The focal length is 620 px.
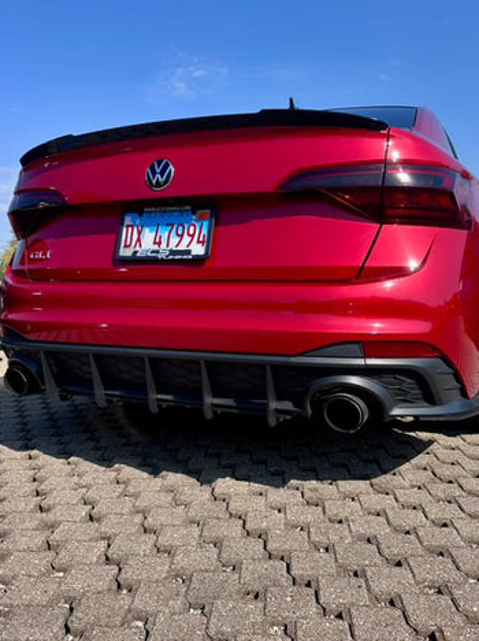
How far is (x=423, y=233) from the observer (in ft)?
7.25

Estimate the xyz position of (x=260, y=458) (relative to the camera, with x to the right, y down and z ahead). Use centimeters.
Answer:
(10, 66, 295)

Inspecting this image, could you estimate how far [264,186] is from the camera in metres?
2.30

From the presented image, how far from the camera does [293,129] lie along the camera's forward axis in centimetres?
230

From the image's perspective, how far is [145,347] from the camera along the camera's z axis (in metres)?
2.51

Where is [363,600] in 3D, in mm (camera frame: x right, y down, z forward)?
(348, 788, 1742)

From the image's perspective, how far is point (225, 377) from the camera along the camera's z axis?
2433 mm

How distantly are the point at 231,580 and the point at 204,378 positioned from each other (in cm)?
81

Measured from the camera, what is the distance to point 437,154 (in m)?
2.29

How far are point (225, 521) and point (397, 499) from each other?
71 cm

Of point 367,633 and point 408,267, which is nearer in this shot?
point 367,633

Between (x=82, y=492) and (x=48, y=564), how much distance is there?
606mm

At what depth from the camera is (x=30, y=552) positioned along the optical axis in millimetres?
2016

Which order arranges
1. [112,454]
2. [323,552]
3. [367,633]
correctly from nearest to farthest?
[367,633] → [323,552] → [112,454]

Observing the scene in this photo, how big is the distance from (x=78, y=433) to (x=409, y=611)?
2237mm

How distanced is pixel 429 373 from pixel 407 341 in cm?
14

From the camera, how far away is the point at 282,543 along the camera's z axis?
2.08 m

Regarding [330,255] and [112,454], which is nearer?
[330,255]

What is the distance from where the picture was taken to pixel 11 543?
209 centimetres

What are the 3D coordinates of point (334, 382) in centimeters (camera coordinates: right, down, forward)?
(34, 22, 221)

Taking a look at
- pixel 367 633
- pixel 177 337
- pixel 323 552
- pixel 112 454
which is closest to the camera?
pixel 367 633

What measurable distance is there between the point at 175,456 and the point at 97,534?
2.80ft

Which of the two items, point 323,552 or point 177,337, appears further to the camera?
point 177,337
